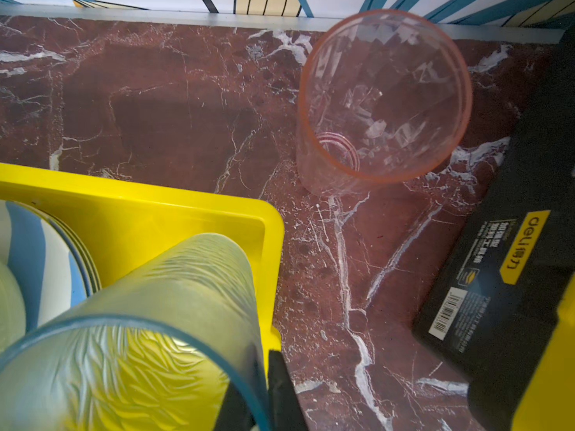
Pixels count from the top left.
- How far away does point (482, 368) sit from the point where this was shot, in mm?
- The camera is 165 mm from point (482, 368).
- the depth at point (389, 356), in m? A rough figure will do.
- 0.27 m or so.
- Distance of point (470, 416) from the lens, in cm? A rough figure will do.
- Roughly 27 cm from the viewpoint.
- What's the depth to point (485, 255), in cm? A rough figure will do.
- 23 cm.
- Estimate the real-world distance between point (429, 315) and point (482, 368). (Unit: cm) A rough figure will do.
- My estimate is 9 cm.
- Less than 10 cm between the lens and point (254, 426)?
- yes
